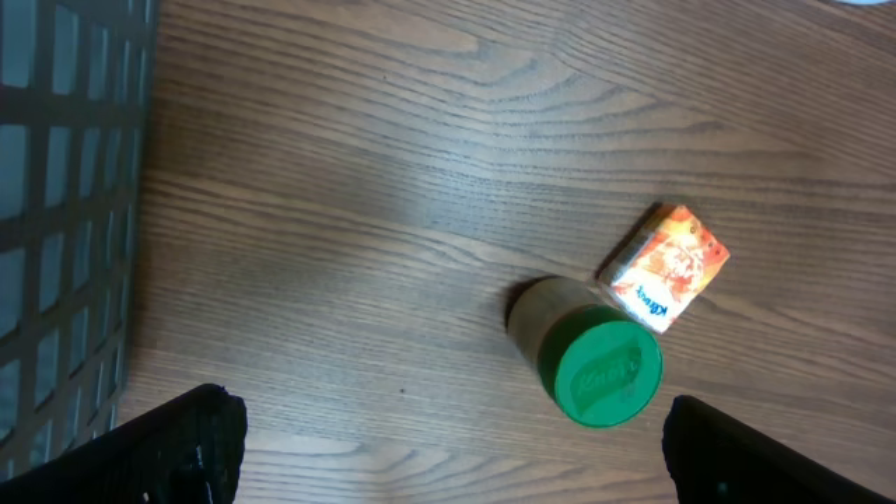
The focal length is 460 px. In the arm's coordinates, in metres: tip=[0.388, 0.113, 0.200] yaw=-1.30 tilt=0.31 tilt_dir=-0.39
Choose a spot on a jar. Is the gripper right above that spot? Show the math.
Jar: at (592, 354)
Where the gripper would land: (386, 238)
Gap right in the picture ≈ 0.104 m
Gap up in the picture ≈ -0.052 m
Picture right, in the arm's axes = (cos(yaw), sin(yaw)) = (cos(-1.30), sin(-1.30)) = (0.267, -0.964)
Picture up, in the arm's axes = (-sin(yaw), cos(yaw)) = (0.964, 0.267)
Move = gap right × picture right + gap up × picture up = 0.104 × (0.267, -0.964) + (-0.052) × (0.964, 0.267) = (-0.022, -0.114) m
Goal = tip + move = (0.388, 0.113) + (-0.022, -0.114) = (0.366, -0.001) m
Length of the move = √((-0.022)² + (-0.114)²) = 0.116 m
Lined up (within 0.02 m)? 0.116 ≥ 0.02, so no
